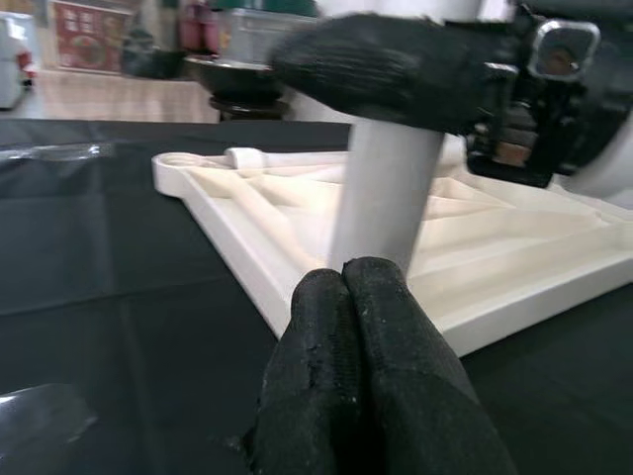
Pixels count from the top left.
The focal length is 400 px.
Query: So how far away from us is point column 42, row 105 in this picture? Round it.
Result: 108 centimetres, roughly.
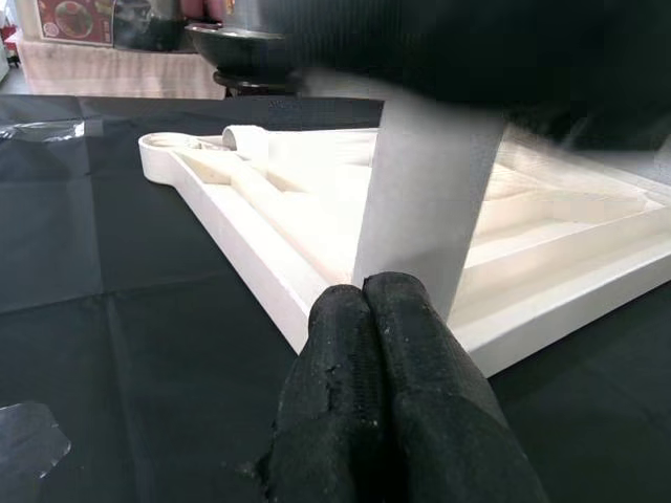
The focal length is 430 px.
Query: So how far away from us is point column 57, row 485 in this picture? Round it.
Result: 14 centimetres, roughly.
